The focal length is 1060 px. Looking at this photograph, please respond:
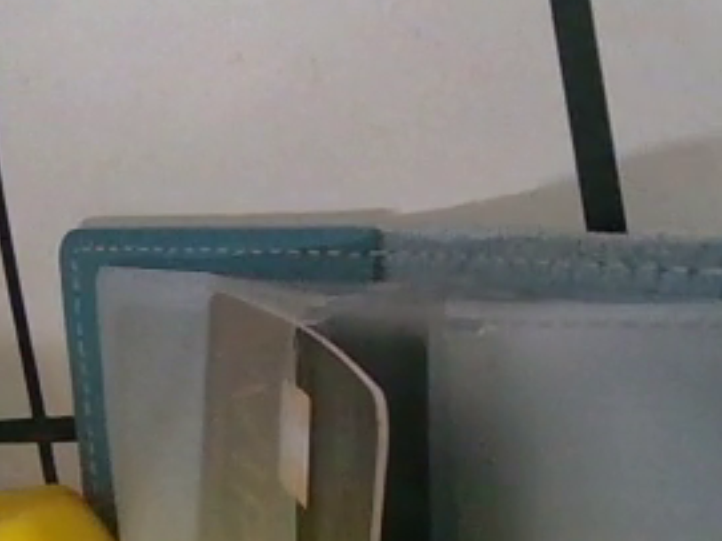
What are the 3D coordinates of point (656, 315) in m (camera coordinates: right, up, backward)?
(0.024, -0.004, -0.087)

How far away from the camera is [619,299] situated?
0.092m

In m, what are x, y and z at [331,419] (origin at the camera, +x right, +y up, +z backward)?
(-0.003, -0.015, -0.105)

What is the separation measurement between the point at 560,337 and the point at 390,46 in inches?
1.45

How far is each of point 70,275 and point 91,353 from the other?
0.011 meters

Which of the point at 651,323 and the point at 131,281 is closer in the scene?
the point at 651,323

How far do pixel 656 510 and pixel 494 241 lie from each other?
0.097 ft

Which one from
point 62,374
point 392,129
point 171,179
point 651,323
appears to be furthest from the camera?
point 62,374

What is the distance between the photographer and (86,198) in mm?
146

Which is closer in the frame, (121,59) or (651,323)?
(651,323)

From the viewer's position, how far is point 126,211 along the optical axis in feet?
0.463

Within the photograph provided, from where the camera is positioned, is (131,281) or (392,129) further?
(131,281)

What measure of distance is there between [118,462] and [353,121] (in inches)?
2.40

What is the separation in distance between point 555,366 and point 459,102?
29mm

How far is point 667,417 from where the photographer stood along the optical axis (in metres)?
0.086

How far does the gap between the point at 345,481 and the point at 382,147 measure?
3.5 centimetres

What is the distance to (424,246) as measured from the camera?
107mm

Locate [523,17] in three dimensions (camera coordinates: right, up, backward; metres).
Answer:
(0.015, 0.023, -0.099)

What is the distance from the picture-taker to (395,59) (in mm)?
109

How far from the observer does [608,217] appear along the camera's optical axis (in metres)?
0.096

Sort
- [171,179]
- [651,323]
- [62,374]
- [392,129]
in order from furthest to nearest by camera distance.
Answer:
[62,374] → [171,179] → [392,129] → [651,323]

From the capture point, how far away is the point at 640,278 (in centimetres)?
9.2

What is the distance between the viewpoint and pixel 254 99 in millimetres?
123
